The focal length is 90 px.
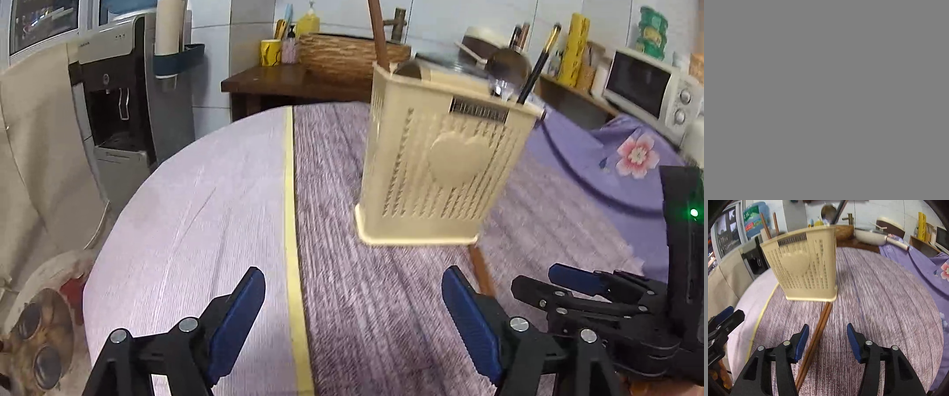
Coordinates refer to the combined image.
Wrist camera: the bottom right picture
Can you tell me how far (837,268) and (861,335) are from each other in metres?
0.269

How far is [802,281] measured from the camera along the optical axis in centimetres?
17.9

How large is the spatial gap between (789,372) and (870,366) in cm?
5.6

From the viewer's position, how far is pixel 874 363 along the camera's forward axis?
0.051 m

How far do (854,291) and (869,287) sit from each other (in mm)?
46

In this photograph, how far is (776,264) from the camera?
0.492ft

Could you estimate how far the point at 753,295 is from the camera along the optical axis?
0.880 feet

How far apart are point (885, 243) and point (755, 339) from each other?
0.869 metres

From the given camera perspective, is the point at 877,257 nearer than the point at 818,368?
No

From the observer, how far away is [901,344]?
0.121 m

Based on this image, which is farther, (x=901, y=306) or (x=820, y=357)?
(x=901, y=306)

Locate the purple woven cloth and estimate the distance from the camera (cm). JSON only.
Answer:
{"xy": [881, 305], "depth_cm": 18.8}

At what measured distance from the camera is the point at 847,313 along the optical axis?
7.26 inches

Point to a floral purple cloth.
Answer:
(926, 264)

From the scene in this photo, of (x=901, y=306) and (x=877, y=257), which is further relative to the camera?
(x=877, y=257)

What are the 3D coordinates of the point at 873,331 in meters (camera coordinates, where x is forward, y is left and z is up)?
(0.151, -0.084, -0.055)

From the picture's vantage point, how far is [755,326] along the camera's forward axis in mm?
177

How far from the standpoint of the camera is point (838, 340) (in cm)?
14.9

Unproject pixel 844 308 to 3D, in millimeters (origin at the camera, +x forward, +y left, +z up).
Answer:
(195, -33, -15)
